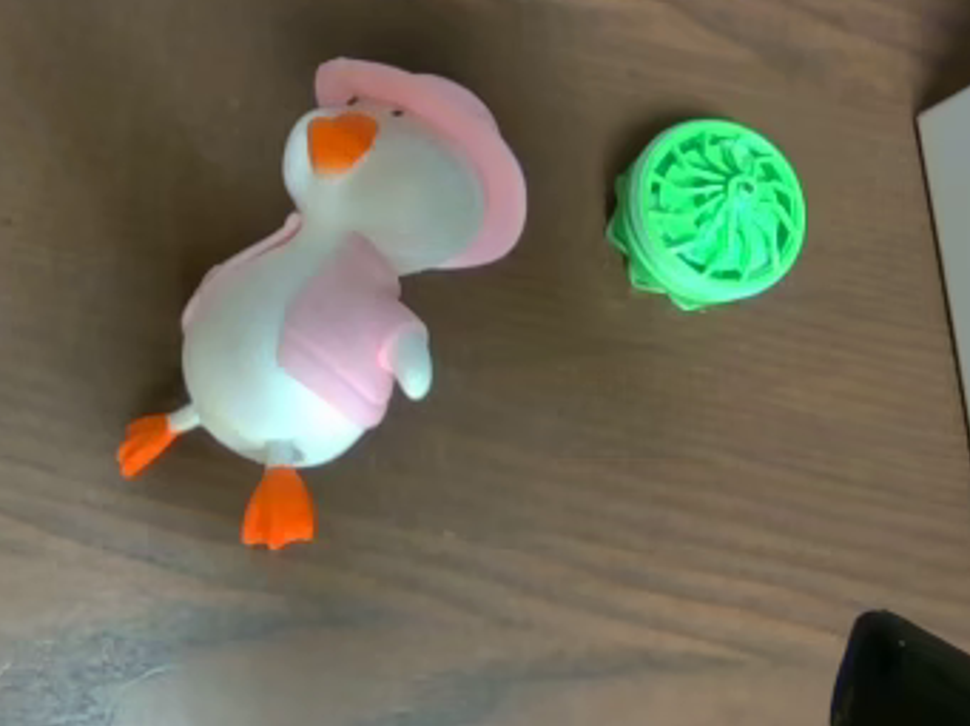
the green disc width, estimated - 53 mm.
Euclidean distance the duck toy at (302, 348) to the green disc at (706, 229) - 121 mm.
